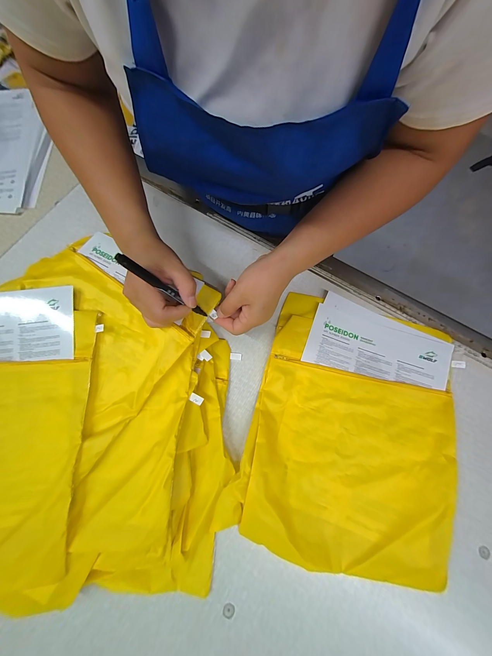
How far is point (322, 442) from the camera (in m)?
0.318
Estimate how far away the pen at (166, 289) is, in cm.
26.1
